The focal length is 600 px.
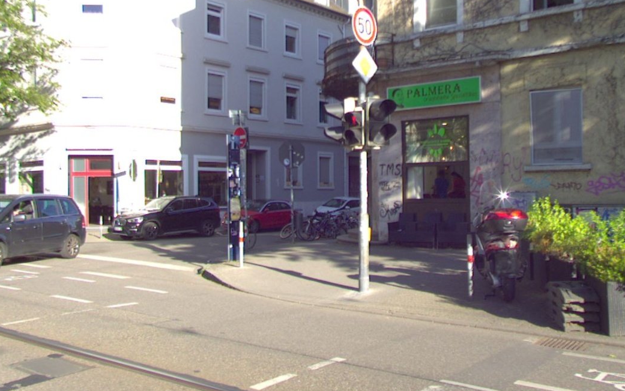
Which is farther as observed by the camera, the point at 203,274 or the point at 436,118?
the point at 436,118

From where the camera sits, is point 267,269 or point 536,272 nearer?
point 536,272

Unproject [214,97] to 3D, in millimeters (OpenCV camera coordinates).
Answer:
(-4835, -4694, 29539)

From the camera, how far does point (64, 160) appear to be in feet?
84.3

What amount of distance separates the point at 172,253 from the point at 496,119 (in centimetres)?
947

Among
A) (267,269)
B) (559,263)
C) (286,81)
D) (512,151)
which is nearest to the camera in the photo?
(559,263)

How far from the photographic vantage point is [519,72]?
1366 cm

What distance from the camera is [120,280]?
1122 centimetres

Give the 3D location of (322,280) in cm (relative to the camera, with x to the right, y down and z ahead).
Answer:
(17, 147, 1067)

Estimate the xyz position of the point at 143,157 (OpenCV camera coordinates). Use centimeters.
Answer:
(-751, -162, 2648)

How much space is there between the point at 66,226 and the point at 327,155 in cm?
2151

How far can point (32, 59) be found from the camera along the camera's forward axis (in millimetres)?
23458

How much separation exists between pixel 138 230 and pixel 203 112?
8.66 m

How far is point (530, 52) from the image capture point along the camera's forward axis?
529 inches

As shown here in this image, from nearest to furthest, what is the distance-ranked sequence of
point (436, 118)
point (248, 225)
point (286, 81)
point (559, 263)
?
point (559, 263)
point (436, 118)
point (248, 225)
point (286, 81)

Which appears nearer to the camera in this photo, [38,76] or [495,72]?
[495,72]

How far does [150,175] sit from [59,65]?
8462 millimetres

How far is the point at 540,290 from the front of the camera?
880cm

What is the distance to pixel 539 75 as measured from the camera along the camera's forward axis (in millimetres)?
13399

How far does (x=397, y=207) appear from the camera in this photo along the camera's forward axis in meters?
15.3

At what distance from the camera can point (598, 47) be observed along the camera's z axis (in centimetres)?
1269

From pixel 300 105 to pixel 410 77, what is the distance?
61.9 ft

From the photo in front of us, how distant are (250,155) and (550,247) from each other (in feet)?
82.5
